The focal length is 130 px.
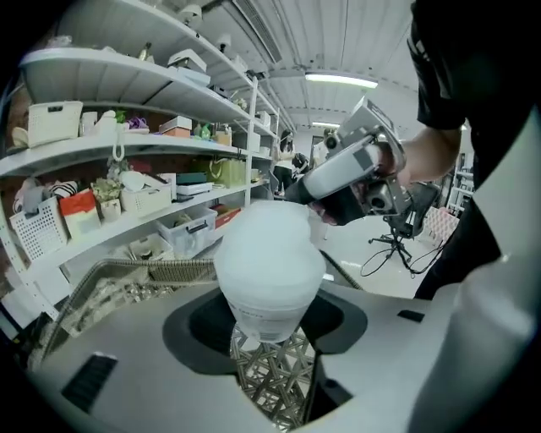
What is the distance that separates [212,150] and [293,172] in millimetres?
1611

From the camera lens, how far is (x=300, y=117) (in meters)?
3.98

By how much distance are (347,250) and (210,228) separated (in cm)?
162.6

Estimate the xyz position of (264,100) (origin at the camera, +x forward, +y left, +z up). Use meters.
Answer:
(1.439, 0.035, 1.648)

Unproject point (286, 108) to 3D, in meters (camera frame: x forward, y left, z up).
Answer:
(3.470, -0.674, 3.578)

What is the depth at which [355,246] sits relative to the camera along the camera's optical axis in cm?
154.0

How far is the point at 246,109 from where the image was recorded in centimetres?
138.4

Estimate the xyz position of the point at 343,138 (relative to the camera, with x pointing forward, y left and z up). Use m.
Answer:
(0.146, -0.107, 0.109)

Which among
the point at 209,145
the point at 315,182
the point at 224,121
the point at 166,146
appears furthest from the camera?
the point at 224,121

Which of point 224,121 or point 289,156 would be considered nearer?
point 224,121

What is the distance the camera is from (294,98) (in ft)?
9.15

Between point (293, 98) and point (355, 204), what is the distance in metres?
4.27

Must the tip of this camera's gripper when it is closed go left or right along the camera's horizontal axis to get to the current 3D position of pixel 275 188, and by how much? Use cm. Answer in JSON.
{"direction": "right", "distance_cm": 12.1}

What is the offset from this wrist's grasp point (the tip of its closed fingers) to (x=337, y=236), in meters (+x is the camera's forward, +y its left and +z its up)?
(1.680, -1.076, -0.253)

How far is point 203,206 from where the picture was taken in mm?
1091

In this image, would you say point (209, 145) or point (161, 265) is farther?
point (209, 145)

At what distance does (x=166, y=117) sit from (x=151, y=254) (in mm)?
1319

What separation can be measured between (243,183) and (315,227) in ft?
4.38

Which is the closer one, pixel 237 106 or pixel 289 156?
pixel 237 106

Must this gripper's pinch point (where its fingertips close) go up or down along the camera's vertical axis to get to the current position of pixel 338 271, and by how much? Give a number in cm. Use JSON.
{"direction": "down", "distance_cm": 8.0}

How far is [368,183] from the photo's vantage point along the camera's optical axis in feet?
0.46

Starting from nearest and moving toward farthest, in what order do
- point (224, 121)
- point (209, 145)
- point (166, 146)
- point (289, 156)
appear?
point (166, 146), point (209, 145), point (224, 121), point (289, 156)

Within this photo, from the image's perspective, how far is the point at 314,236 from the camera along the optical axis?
1.77m

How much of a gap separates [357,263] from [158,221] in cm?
196.6

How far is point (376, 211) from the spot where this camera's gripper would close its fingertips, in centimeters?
16.5

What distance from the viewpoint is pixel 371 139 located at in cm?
9.8

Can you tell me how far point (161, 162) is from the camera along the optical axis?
1036 millimetres
